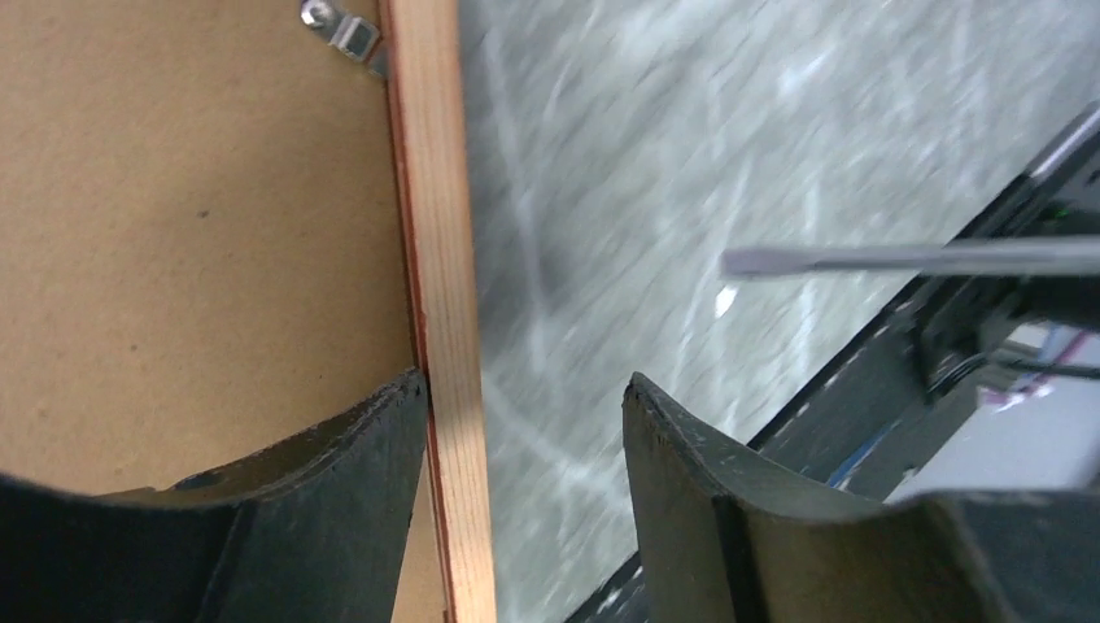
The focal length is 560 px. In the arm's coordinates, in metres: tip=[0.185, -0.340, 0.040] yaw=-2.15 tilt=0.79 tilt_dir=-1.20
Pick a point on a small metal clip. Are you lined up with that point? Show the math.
Small metal clip: at (344, 33)
Spot straight below the gripper: (485, 351)
Gap right in the picture ~ -0.037 m
Gap up in the picture ~ 0.084 m
Picture right, in the arm's axes = (cos(yaw), sin(yaw)) = (cos(-2.15), sin(-2.15)) = (-0.547, -0.837)
Picture up, in the arm's axes = (-sin(yaw), cos(yaw)) = (0.837, -0.547)
Move = gap right * picture right + gap up * picture up = -0.037 * (-0.547, -0.837) + 0.084 * (0.837, -0.547) = (0.091, -0.015) m
New position = tip + move = (0.185, -0.340) + (0.091, -0.015) = (0.276, -0.355) m
Distance to move = sqrt(0.091**2 + (-0.015)**2) = 0.092 m
Lined up (within 0.02 m)? 0.092 >= 0.02, so no
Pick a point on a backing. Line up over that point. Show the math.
Backing: at (195, 234)
Spot straight below the gripper: (485, 351)
Gap right in the picture ~ -0.070 m
Gap up in the picture ~ 0.040 m
Picture right, in the arm's axes = (cos(yaw), sin(yaw)) = (cos(-2.15), sin(-2.15)) = (-0.547, -0.837)
Picture up, in the arm's axes = (-sin(yaw), cos(yaw)) = (0.837, -0.547)
Move = gap right * picture right + gap up * picture up = -0.070 * (-0.547, -0.837) + 0.040 * (0.837, -0.547) = (0.072, 0.037) m
New position = tip + move = (0.185, -0.340) + (0.072, 0.037) = (0.257, -0.303) m
Distance to move = sqrt(0.072**2 + 0.037**2) = 0.081 m
Lined up before moving (within 0.02 m)? 0.081 >= 0.02, so no
